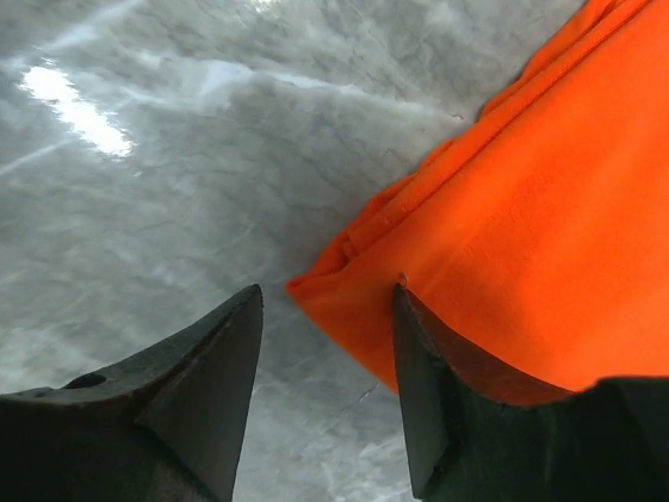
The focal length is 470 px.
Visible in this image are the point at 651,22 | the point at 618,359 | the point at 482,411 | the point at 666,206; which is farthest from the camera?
the point at 618,359

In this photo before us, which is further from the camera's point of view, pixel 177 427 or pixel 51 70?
pixel 51 70

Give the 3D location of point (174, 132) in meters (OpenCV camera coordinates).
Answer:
(-0.045, -0.033, 0.132)

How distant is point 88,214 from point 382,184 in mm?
88

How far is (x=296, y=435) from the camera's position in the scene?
181 millimetres

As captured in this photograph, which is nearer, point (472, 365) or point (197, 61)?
point (472, 365)

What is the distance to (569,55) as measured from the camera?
12.6 cm

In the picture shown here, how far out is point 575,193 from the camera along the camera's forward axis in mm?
137

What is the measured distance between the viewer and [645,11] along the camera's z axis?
121 mm

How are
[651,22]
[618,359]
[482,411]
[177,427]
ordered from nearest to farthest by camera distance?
[482,411] → [177,427] → [651,22] → [618,359]

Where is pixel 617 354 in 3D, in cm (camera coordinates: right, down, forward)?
(10.1, 3.7, 16.5)

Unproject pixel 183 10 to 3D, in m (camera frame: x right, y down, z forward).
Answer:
(-0.040, -0.063, 0.121)

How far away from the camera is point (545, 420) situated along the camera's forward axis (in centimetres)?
4.3

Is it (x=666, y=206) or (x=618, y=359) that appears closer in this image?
(x=666, y=206)

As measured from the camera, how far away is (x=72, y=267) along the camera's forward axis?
0.142m

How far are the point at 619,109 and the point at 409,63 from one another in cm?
6.1

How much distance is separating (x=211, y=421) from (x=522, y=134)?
107mm

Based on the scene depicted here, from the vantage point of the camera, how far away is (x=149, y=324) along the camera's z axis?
15.3 centimetres

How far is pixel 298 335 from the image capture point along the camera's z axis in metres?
0.164

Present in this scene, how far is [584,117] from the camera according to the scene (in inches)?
5.06

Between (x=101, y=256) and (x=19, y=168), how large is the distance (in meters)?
0.032

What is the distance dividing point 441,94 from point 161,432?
11.8cm

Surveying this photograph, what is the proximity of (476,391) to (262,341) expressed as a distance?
0.106 metres
